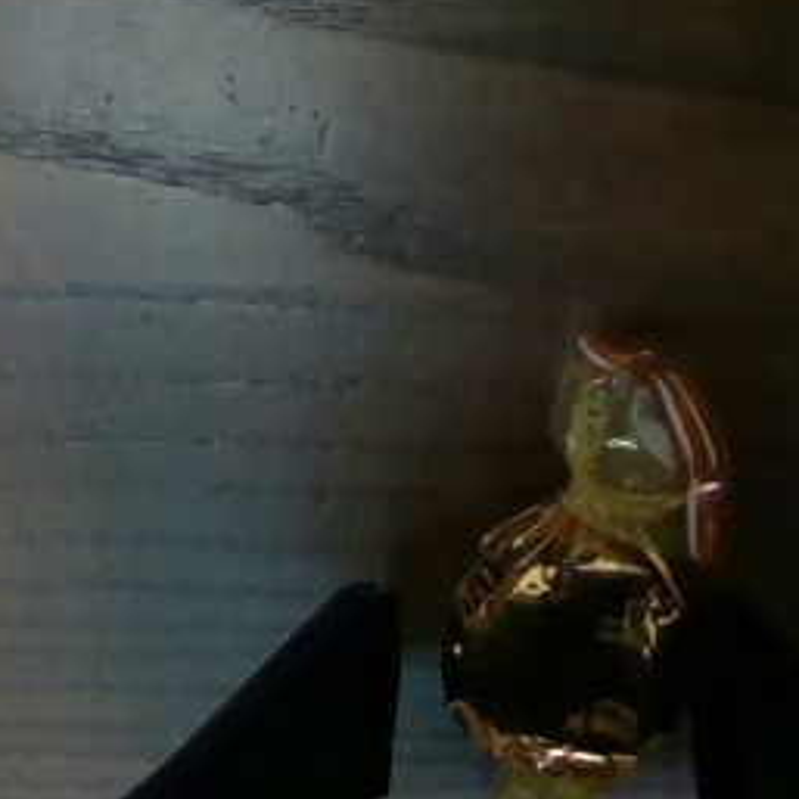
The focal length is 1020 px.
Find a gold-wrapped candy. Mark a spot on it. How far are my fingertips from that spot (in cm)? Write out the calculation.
Where the fingertips would meet: pixel (559, 590), depth ≈ 9.9 cm
Gold-wrapped candy: pixel (567, 604), depth ≈ 8.7 cm
Forward = object depth - fingertip depth = 8.7 - 9.9 = -1.2 cm
Right of the fingertips ≈ 0.1 cm
Down from the fingertips ≈ -0.2 cm
Total distance = sqrt(forward^2 + right^2 + down^2) = sqrt((-1.2)^2 + 0.1^2 + (-0.2)^2) = 1.2 cm
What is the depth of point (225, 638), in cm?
10.4
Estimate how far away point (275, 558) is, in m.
0.102
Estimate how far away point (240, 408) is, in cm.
9.8
